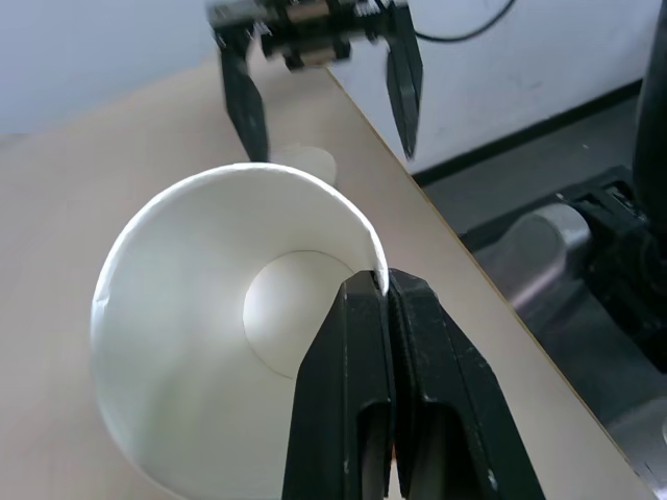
- What's nearer the camera in this picture, pixel (x=553, y=286) or pixel (x=133, y=326)?
- It looks like pixel (x=133, y=326) is nearer.
- Now determine: pixel (x=179, y=215) or pixel (x=249, y=233), which is farther from the camera?
- Pixel (x=249, y=233) is further.
- How far off is pixel (x=231, y=300) from whoever took this picture?
- I'd say 15.0 cm.
- Nearer to camera: pixel (x=263, y=145), or pixel (x=586, y=239)?
- Pixel (x=263, y=145) is closer.
- dist pixel (x=263, y=145) to pixel (x=133, y=326)?
- That's roughly 12.3 cm.
